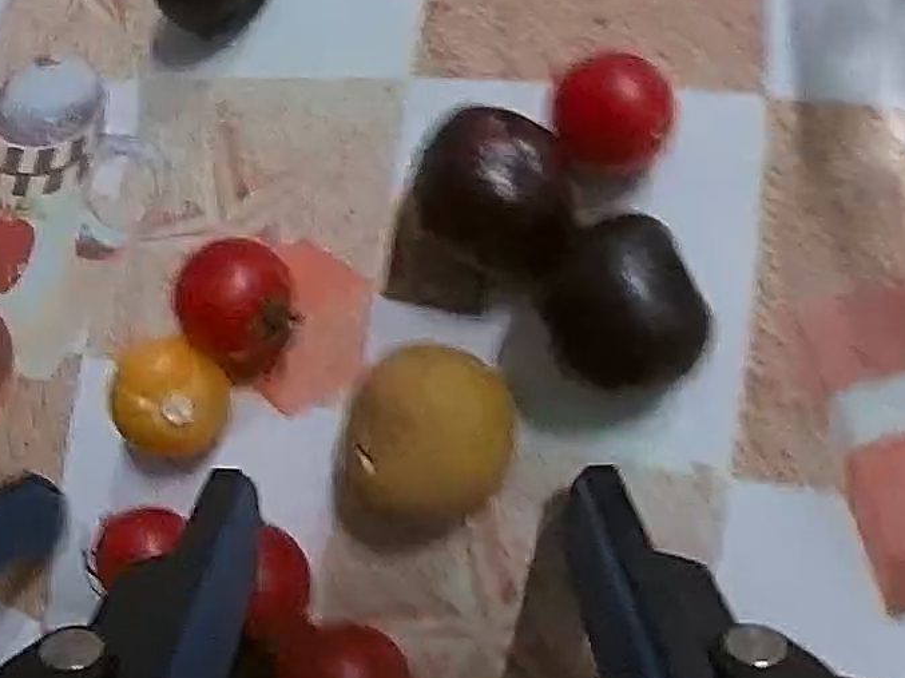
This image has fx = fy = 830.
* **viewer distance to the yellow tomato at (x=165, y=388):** 136 millimetres.
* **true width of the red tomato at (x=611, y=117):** 19 millimetres.
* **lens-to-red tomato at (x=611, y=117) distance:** 119 millimetres.
